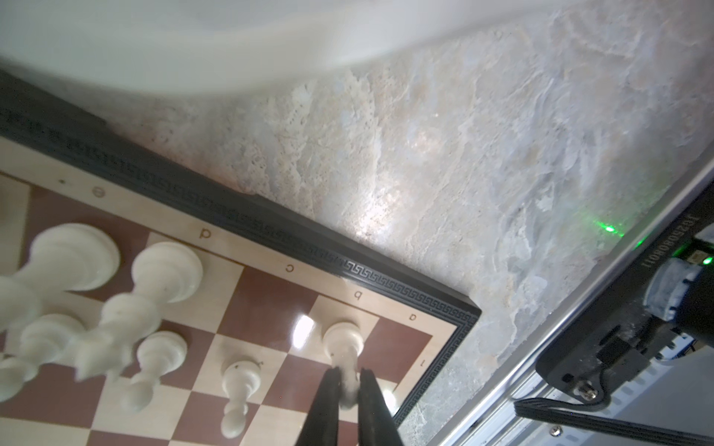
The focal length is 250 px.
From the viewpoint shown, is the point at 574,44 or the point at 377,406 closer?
the point at 377,406

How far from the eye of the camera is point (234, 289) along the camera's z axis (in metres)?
0.095

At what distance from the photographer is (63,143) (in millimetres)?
70

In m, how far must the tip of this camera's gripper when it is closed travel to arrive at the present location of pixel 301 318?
0.028

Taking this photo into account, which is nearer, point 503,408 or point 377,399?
point 377,399

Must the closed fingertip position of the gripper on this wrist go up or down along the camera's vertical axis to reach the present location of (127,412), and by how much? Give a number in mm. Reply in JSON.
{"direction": "down", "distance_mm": 19}

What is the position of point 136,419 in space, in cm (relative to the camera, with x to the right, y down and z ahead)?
(-9.1, 7.4, 10.9)

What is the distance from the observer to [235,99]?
85mm

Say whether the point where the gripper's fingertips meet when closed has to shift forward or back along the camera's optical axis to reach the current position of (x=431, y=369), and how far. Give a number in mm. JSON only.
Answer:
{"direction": "forward", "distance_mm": 39}

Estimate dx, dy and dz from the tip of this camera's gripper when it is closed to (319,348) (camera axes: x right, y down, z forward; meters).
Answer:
(-0.010, -0.005, 0.018)

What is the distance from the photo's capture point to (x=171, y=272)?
0.078m

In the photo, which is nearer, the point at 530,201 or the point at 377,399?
the point at 377,399

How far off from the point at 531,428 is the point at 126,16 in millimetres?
308

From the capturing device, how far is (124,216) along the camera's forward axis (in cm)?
7.8

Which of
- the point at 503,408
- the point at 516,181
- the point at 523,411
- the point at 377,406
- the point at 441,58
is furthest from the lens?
the point at 503,408

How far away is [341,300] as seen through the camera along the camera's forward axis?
106 millimetres

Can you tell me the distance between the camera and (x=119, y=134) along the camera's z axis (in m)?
0.083

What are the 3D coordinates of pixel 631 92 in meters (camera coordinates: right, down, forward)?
(0.126, -0.060, 0.110)

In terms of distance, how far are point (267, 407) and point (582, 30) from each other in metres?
0.200

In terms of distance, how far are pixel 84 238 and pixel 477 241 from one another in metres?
0.153

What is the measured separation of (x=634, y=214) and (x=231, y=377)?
0.219m

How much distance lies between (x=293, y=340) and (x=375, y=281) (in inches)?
1.68

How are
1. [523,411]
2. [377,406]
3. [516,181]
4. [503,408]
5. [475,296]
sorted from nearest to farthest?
1. [377,406]
2. [516,181]
3. [475,296]
4. [523,411]
5. [503,408]

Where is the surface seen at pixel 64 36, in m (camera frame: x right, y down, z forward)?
(-0.081, -0.055, 0.072)

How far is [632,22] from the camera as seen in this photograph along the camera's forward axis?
0.326 ft

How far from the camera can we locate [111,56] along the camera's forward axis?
0.249ft

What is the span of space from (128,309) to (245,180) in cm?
5.3
